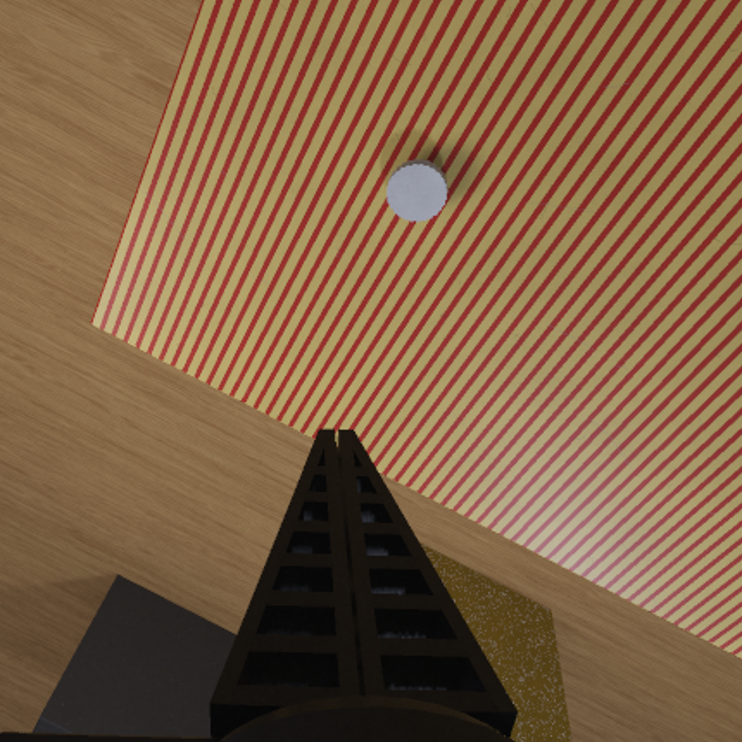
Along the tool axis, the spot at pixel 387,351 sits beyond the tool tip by twenty-four centimetres.
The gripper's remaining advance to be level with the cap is twenty-three centimetres.
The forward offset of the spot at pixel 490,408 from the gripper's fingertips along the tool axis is twenty-two centimetres.
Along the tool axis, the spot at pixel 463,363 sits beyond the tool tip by twenty-three centimetres.
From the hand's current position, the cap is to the right.
